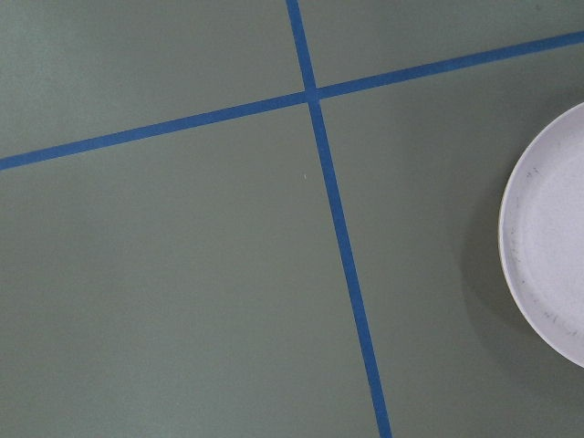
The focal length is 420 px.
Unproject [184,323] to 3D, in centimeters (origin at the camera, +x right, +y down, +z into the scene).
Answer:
(-9.3, 8.8, 36.6)

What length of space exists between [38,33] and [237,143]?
0.203 m

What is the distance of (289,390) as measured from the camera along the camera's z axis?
14.26 inches

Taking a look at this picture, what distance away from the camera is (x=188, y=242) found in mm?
367

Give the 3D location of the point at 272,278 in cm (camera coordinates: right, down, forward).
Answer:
(-1.7, 4.9, 36.4)

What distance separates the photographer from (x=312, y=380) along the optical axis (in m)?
0.362

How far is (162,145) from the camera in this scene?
369 millimetres

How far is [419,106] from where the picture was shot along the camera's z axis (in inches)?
14.30

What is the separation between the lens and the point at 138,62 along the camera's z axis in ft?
1.215

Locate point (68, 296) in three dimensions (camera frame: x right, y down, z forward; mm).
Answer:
(-195, 65, 369)

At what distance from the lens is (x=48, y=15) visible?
373 millimetres

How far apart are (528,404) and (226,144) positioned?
0.339 m

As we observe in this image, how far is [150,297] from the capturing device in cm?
36.7

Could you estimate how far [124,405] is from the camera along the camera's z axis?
366 mm

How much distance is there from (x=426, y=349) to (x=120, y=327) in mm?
263

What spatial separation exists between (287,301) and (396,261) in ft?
0.324

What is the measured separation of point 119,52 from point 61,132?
0.087 m

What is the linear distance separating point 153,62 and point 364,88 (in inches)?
7.27
